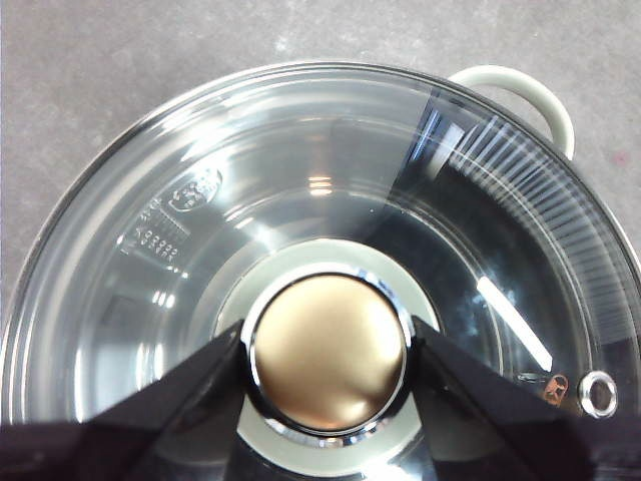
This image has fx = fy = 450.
Q1. Distance of the spot at pixel (279, 254) from the lens?
(a) 8 cm
(b) 13 cm
A1. b

Q2. Quick one: the spot at pixel (615, 277) or the spot at pixel (163, 444), which is farther out from the camera?
(a) the spot at pixel (615, 277)
(b) the spot at pixel (163, 444)
A2. a

Q3. Guess how far the spot at pixel (523, 88) is from the lens.
(a) 38 cm
(b) 22 cm
(c) 12 cm
(d) 7 cm
A3. b

Q4. please estimate depth for the spot at pixel (551, 332)
(a) 29 cm
(b) 18 cm
A4. b

